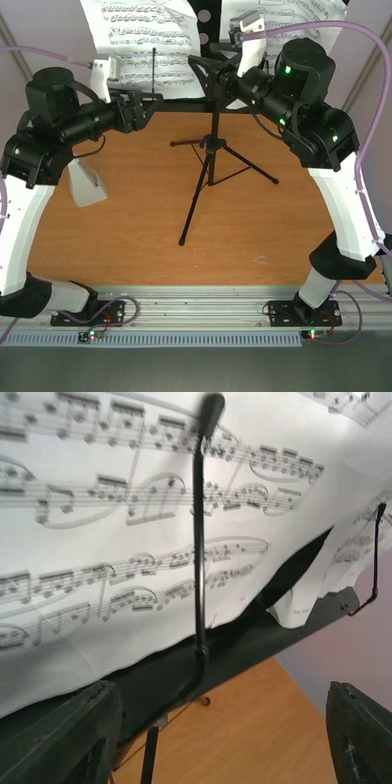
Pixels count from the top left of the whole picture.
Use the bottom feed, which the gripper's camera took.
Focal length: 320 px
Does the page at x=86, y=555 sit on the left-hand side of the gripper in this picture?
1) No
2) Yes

2) Yes

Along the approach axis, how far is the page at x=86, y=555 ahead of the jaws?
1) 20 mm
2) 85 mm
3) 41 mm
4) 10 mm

1) 20 mm

